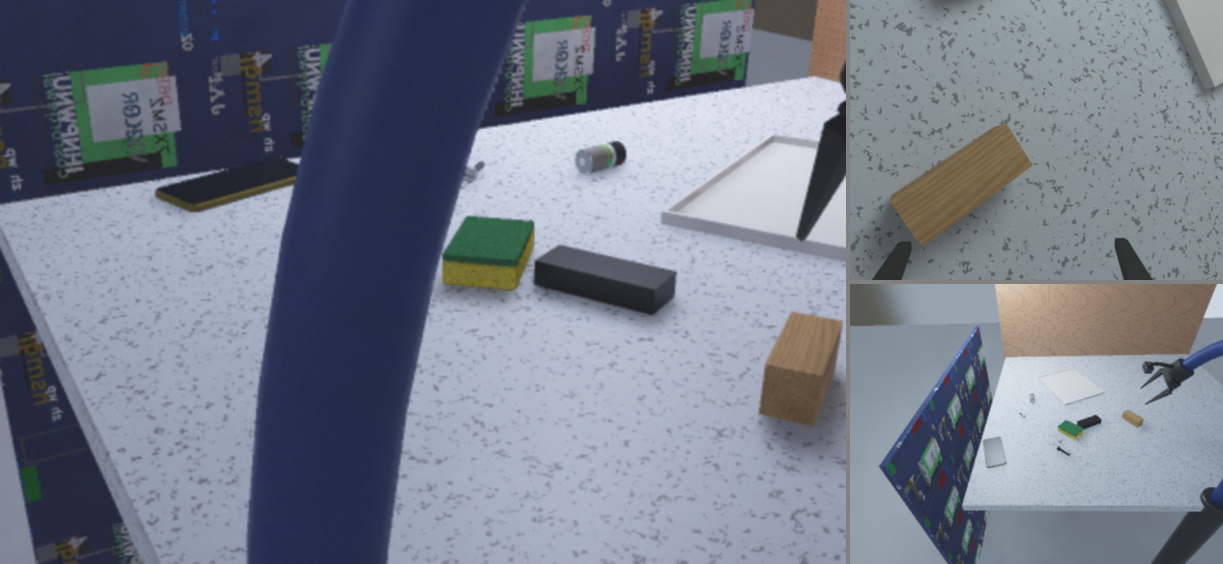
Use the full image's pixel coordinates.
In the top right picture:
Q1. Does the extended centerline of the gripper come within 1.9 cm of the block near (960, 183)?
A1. no

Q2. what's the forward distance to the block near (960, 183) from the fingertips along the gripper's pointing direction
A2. 8.2 cm more.

